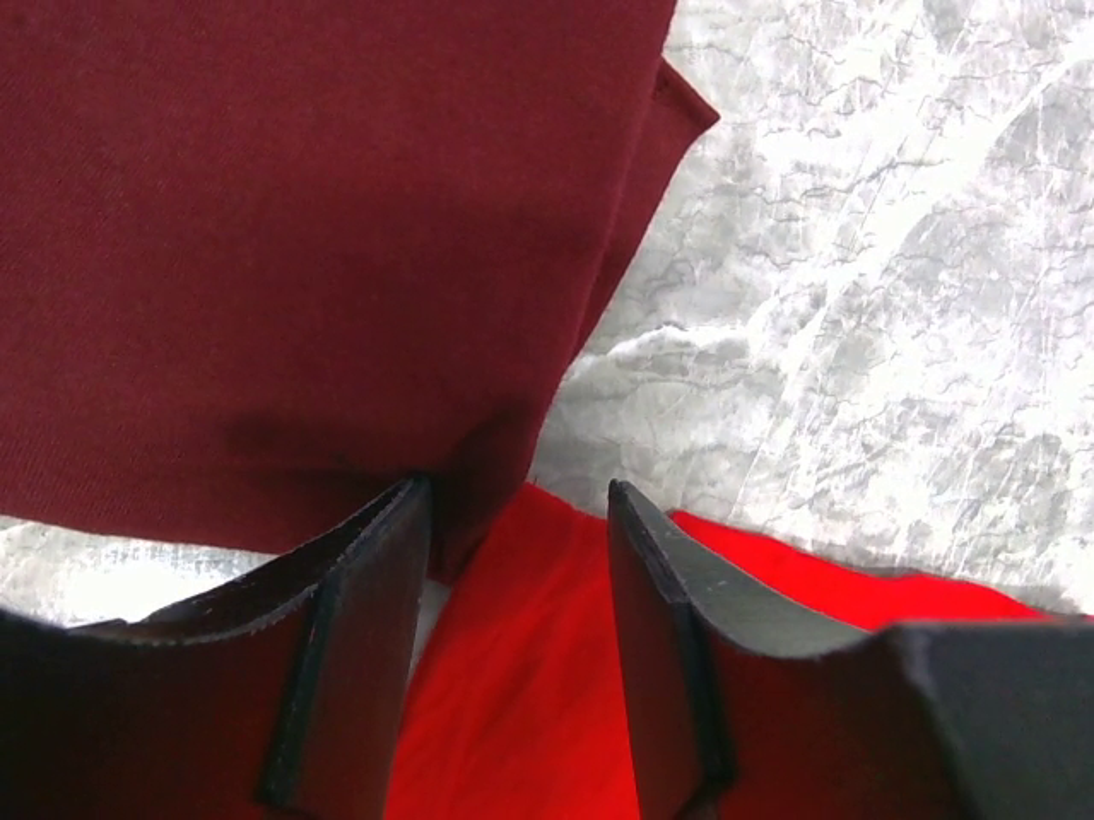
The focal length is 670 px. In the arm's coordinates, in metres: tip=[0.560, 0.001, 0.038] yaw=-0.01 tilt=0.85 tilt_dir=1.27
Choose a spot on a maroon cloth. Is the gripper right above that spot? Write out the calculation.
Maroon cloth: pixel (317, 240)
Spot straight below the gripper: (511, 489)
Offset right in the picture ≈ -0.042 m
Offset up in the picture ≈ 0.052 m
Picture right, in the arm's axes = (cos(yaw), sin(yaw)) = (cos(-0.01), sin(-0.01)) = (1.000, -0.010)
Picture up, in the arm's axes = (-sin(yaw), cos(yaw)) = (0.010, 1.000)
Move = offset right × picture right + offset up × picture up = -0.042 × (1.000, -0.010) + 0.052 × (0.010, 1.000) = (-0.041, 0.052) m
New position = tip + move = (0.560, 0.001) + (-0.041, 0.052) = (0.519, 0.053) m
Distance to move = √((-0.041)² + 0.052²) = 0.066 m
Lined up (within 0.02 m)? 0.066 ≥ 0.02, so no
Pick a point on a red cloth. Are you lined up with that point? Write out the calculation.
Red cloth: pixel (515, 725)
Spot straight below the gripper: (511, 489)
Offset right in the picture ≈ 0.006 m
Offset up in the picture ≈ -0.068 m
Picture right, in the arm's axes = (cos(yaw), sin(yaw)) = (cos(-0.01), sin(-0.01)) = (1.000, -0.010)
Picture up, in the arm's axes = (-sin(yaw), cos(yaw)) = (0.010, 1.000)
Move = offset right × picture right + offset up × picture up = 0.006 × (1.000, -0.010) + (-0.068) × (0.010, 1.000) = (0.005, -0.068) m
New position = tip + move = (0.560, 0.001) + (0.005, -0.068) = (0.565, -0.067) m
Distance to move = √(0.005² + (-0.068)²) = 0.068 m
Lined up (within 0.02 m)? 0.068 ≥ 0.02, so no
